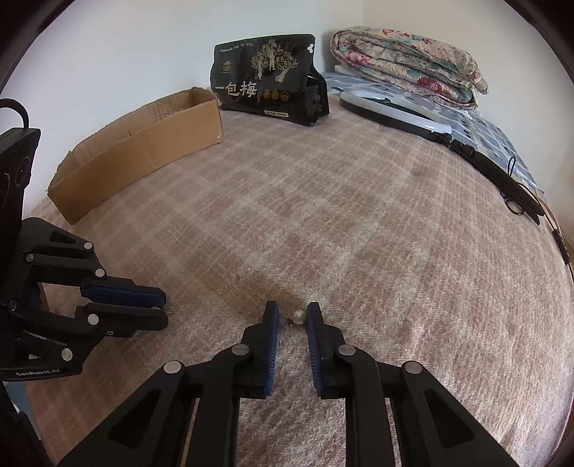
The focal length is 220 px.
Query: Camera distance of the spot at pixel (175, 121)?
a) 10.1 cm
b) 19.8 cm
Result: b)
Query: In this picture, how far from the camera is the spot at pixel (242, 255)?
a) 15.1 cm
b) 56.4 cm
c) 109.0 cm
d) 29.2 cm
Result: a)
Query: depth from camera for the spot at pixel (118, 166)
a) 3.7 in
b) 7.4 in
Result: b)
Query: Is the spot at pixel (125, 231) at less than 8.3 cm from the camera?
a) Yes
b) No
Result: b)
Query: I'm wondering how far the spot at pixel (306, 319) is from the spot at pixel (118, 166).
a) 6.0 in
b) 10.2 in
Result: b)
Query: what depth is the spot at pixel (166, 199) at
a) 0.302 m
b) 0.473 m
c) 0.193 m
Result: c)
